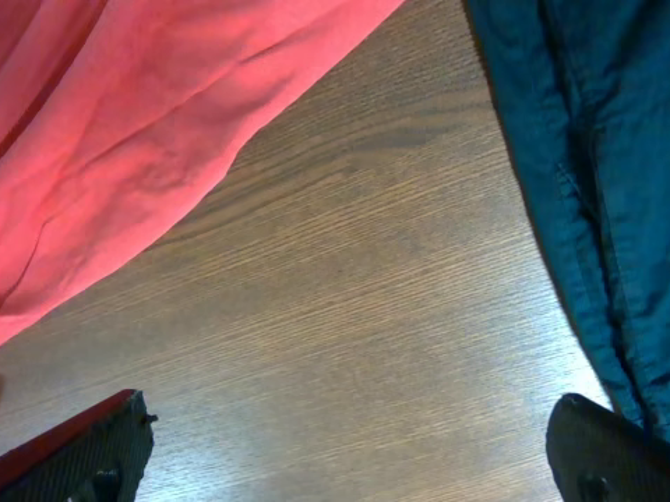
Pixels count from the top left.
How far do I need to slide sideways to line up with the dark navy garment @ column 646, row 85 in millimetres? right: 148
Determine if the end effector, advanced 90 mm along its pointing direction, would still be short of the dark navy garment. yes
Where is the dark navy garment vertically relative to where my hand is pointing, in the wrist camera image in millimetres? up: 53
